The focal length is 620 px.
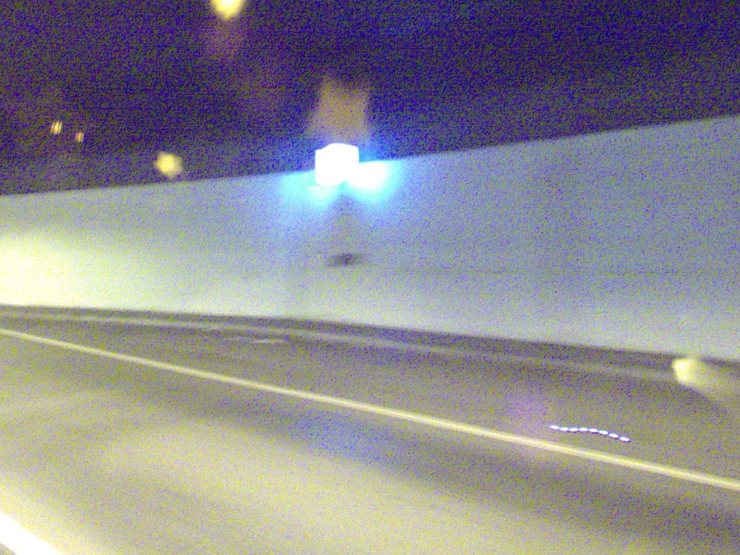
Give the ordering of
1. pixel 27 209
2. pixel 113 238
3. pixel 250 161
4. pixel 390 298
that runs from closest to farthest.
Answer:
1. pixel 390 298
2. pixel 250 161
3. pixel 113 238
4. pixel 27 209

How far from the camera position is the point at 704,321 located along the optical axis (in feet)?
24.6

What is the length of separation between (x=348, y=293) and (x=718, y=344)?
5810 mm

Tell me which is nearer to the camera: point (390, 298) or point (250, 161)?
point (390, 298)

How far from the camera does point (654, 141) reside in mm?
7764

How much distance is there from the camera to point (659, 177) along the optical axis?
7.74 meters

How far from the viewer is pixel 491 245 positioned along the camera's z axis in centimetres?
927

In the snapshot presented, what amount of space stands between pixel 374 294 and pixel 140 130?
699 cm

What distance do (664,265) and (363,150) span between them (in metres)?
5.23

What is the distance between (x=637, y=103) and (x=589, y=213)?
1.48 m

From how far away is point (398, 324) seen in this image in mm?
10212

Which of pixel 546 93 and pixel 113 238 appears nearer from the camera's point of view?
pixel 546 93

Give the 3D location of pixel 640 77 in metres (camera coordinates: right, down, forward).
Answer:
(3.43, -2.46, 7.83)

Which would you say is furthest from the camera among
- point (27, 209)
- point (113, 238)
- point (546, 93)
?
point (27, 209)

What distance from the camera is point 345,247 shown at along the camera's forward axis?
439 inches

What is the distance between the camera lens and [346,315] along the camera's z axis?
36.8 ft

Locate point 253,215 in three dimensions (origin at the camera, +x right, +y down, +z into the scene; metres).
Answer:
(-2.32, -1.22, 12.36)

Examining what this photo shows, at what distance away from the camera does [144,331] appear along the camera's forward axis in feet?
35.2

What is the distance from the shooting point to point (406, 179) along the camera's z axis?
10.2 metres

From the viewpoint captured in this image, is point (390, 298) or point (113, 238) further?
point (113, 238)

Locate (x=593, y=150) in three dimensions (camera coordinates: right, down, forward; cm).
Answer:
(296, -163, 823)

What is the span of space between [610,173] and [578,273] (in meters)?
1.34

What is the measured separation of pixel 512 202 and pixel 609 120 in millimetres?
1690
